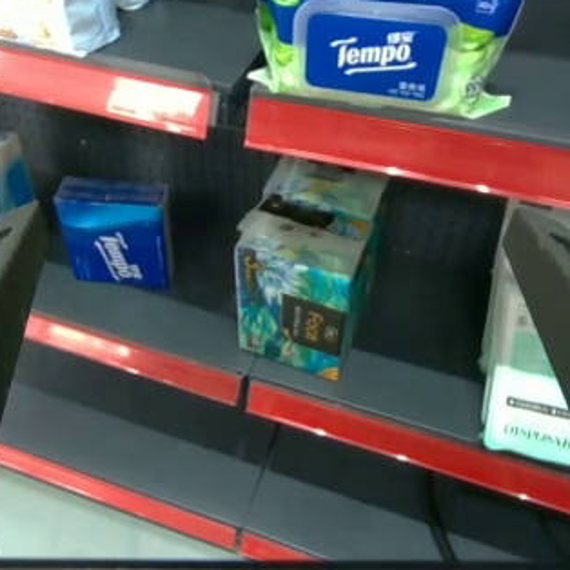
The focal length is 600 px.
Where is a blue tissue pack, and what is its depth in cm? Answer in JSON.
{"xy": [113, 213], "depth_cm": 77.4}
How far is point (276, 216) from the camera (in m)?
0.652
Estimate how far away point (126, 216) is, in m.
0.774
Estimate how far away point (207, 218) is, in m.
0.976
